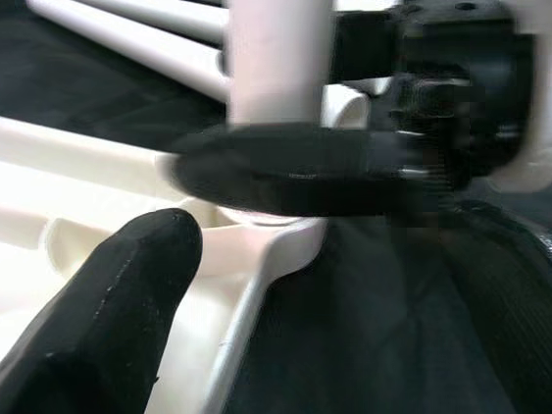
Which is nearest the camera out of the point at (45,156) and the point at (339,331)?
I'd say the point at (339,331).

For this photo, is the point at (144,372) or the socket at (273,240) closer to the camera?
Should be the point at (144,372).

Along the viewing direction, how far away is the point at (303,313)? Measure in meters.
0.187 m, roughly.

